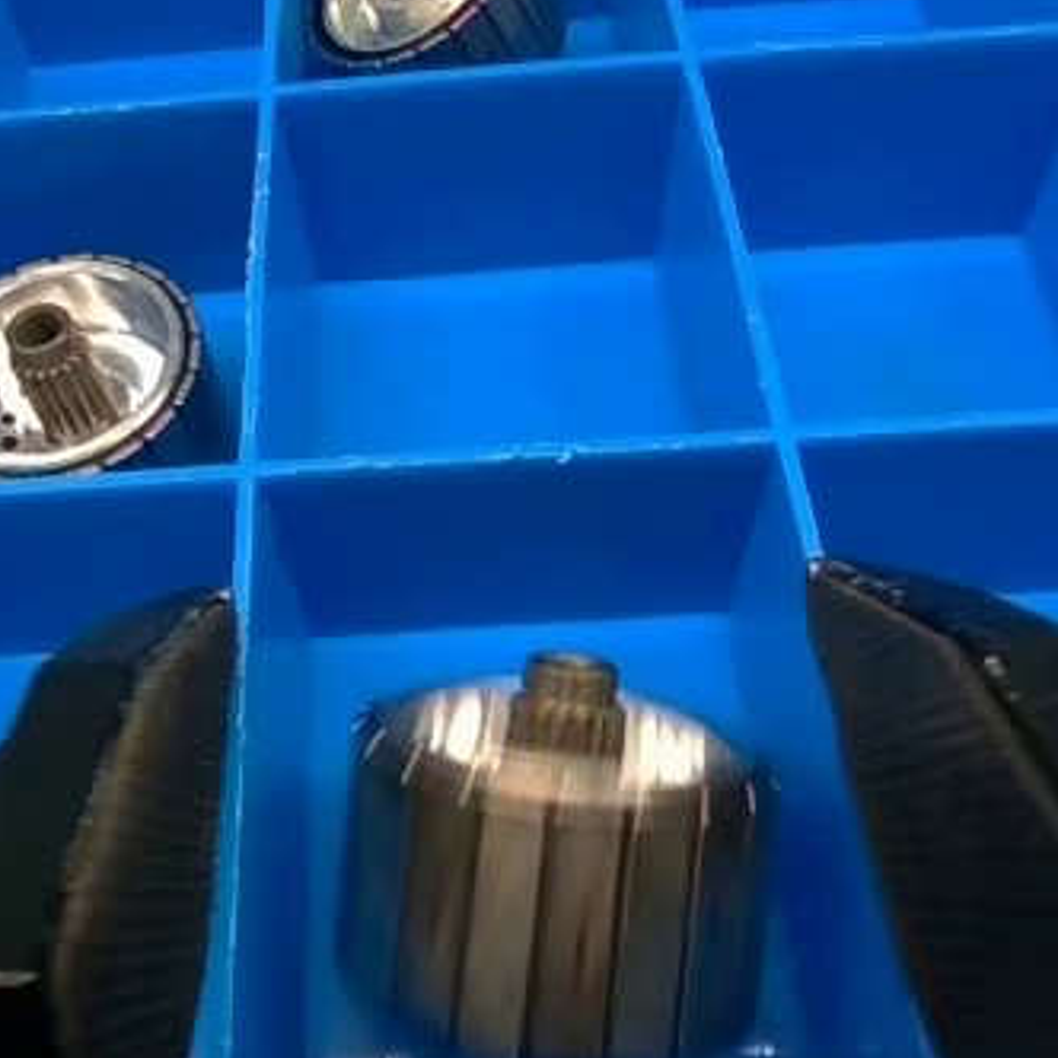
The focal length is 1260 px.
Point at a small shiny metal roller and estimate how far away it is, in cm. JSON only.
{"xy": [559, 865], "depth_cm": 10.5}
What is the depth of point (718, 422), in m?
0.142
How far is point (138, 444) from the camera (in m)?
0.141
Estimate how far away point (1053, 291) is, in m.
0.165
